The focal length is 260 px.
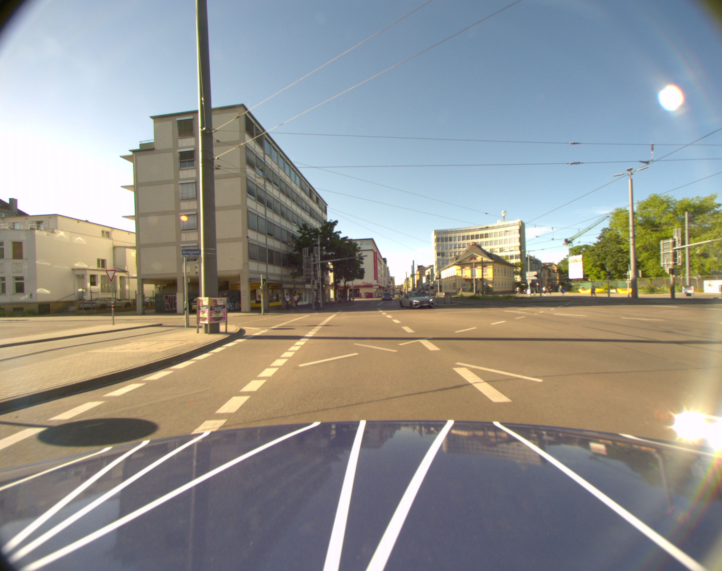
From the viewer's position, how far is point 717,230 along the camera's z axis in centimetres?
4646

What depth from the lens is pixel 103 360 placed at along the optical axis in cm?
605

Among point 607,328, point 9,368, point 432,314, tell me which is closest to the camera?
point 9,368

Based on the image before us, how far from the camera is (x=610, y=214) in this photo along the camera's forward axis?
62255 mm

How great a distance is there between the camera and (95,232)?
112ft

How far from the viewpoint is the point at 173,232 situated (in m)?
25.8

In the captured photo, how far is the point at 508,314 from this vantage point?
16726mm

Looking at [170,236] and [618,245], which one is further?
[618,245]

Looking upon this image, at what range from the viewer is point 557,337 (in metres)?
8.43

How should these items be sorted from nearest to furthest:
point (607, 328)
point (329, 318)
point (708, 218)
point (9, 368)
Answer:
point (9, 368) < point (607, 328) < point (329, 318) < point (708, 218)

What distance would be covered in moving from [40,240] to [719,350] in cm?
4946

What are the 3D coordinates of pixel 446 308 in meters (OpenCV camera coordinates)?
(7.46, 2.02, 22.45)

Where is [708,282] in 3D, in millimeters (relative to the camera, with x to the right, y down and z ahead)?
(51572, -479, 37888)

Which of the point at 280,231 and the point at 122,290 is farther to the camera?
the point at 122,290

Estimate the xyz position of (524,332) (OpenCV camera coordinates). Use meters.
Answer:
(6.09, 1.72, 9.55)

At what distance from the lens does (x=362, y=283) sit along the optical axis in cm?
6964

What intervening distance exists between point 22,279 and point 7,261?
4814 mm

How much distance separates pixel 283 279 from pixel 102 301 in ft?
64.8

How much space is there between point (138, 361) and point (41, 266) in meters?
37.5

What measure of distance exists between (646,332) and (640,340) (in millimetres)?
1847

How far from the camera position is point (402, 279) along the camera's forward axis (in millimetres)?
62673

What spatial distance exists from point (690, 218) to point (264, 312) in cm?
8881

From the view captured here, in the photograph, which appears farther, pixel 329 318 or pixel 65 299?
pixel 65 299
